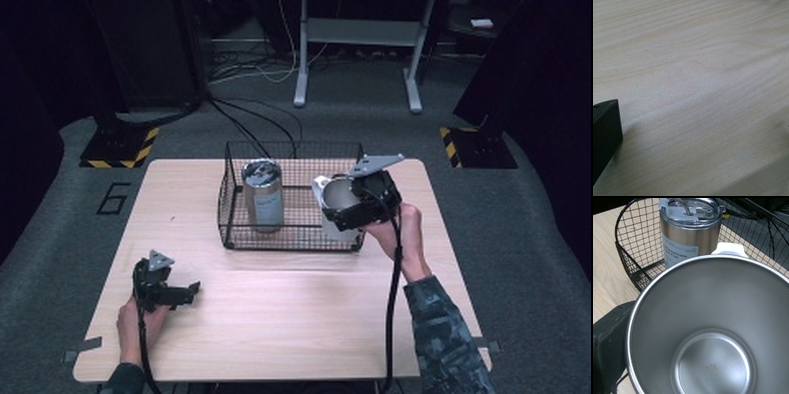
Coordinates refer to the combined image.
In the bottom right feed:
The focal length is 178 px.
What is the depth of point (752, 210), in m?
1.668
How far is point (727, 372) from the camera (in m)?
0.100
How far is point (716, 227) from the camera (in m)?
0.239
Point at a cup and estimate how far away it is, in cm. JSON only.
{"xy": [725, 333], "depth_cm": 10.9}
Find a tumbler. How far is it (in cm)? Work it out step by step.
Location: (691, 232)
Edges: (661, 232), (719, 232)
Span in the image = 719 − 661 = 58 px
Actual span ≈ 7.9 cm
Depth = focal length × actual span ÷ span in the image = 178 × 7.9 ÷ 58 = 24.2 cm
